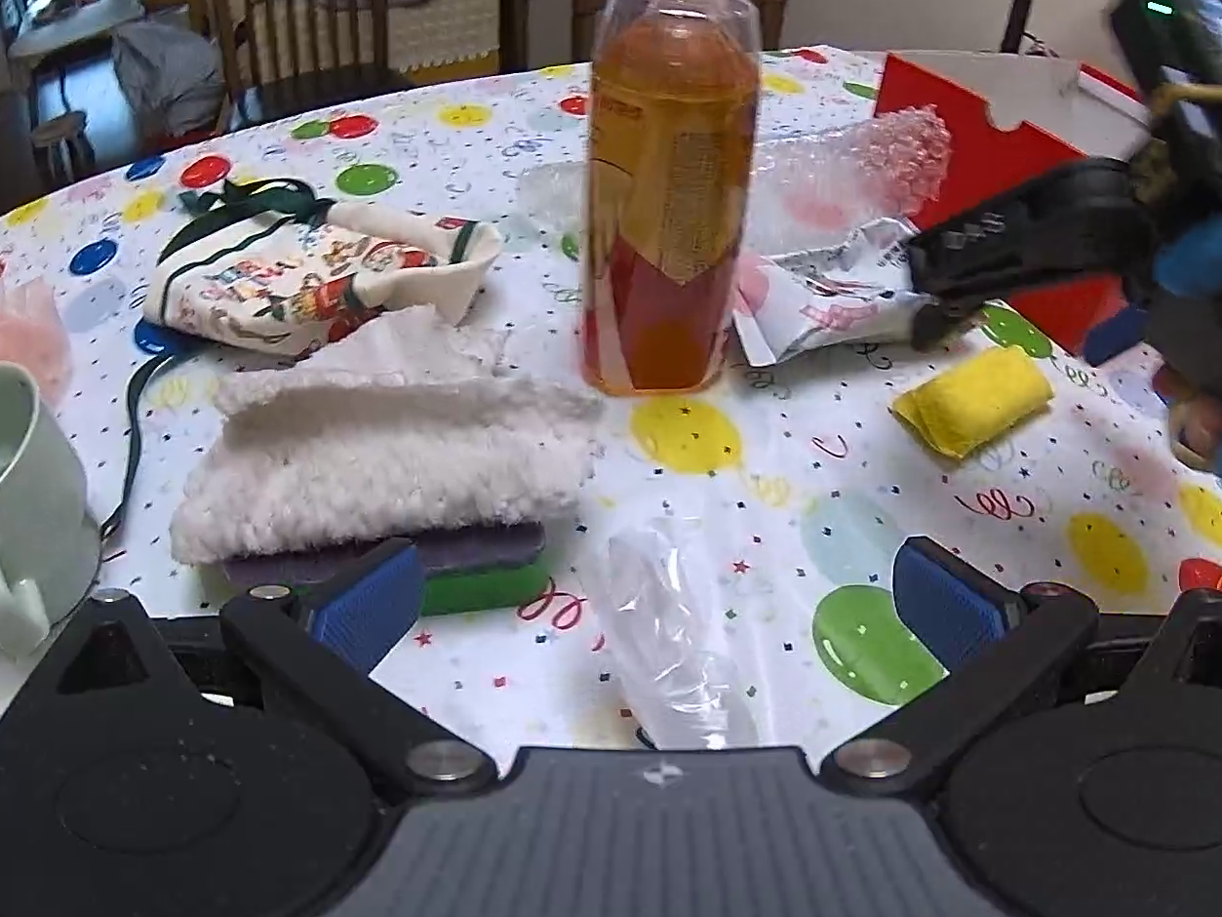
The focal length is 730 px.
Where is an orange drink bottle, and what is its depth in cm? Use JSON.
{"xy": [669, 187], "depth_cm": 25.6}
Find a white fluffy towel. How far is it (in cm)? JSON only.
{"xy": [396, 452], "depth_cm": 22.4}
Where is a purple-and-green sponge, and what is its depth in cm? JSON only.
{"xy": [471, 571], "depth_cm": 21.6}
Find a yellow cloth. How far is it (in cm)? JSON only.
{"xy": [973, 396], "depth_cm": 30.8}
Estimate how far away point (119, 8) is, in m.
2.291
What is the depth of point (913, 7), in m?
1.006
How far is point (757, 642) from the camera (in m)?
0.231
